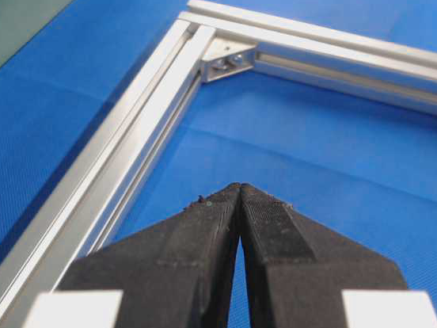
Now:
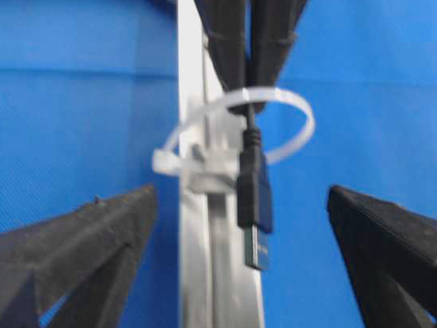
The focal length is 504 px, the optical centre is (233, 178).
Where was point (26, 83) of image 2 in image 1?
[425, 212]
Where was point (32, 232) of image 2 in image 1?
on the gripper
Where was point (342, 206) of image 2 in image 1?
on the gripper
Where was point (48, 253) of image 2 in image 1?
on the gripper
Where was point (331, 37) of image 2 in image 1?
out of view
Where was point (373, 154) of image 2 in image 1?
out of view
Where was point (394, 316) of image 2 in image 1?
on the gripper
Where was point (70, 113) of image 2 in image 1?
out of view
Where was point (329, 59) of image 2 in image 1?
out of view
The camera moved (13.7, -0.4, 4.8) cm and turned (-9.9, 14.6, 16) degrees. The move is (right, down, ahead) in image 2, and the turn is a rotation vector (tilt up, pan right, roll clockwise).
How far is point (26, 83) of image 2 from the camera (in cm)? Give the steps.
Same point in image 1: (425, 212)
Lens distortion: small
Without the rotation = (425, 212) rotated by (9.9, -14.6, -16) degrees = (281, 92)
Shift in x = 281 − 26 = 255 px
Pixels from centre = 281 − 233 = 48 px
Depth = (focal length × move right − pixels from centre × move ahead) / shift = (504 × 13.7 − 48 × 4.8) / 255 = (6904.8 − 230.4) / 255 = 6674.4 / 255 = 26.2 cm
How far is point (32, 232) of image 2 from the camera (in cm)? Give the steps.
Same point in image 1: it moves with the camera, so can't triangulate
Depth by eye ≈ 9.8 cm
